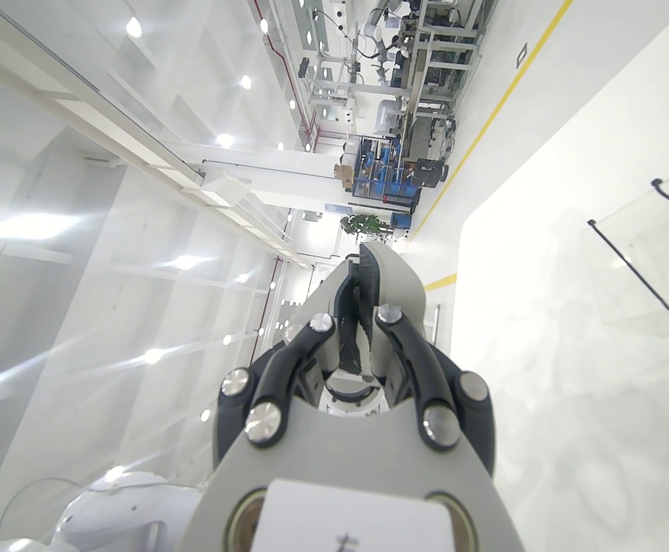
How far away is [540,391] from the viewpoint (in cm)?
29.1

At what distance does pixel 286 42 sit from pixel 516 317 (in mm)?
7194

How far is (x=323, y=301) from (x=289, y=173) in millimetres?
5868

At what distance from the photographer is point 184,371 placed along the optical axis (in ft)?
15.536

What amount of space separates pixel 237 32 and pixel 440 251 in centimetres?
560.9

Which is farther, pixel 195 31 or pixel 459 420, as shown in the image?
pixel 195 31

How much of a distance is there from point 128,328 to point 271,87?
18.841 ft

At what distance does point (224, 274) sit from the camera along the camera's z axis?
221.14 inches

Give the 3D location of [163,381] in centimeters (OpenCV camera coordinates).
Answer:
(-358.3, 232.2, 437.2)

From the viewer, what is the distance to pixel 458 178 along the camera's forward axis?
295.6 cm

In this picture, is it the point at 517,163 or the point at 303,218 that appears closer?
the point at 517,163

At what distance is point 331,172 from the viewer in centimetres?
529.1

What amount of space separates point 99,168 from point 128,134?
771 millimetres

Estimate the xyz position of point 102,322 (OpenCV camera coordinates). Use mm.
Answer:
(-3775, 957, 3479)

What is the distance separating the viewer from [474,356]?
46.6 centimetres

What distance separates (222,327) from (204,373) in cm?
100.9

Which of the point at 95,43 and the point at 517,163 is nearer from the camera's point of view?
the point at 517,163

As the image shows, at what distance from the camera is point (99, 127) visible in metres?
2.996

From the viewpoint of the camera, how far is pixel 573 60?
1.287m

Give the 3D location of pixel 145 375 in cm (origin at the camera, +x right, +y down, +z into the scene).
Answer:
(-366.2, 205.0, 406.8)

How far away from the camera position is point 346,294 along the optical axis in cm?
10.7

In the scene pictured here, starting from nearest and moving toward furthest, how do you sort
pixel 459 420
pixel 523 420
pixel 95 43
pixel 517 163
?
1. pixel 459 420
2. pixel 523 420
3. pixel 517 163
4. pixel 95 43

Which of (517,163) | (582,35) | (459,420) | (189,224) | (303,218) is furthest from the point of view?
(303,218)
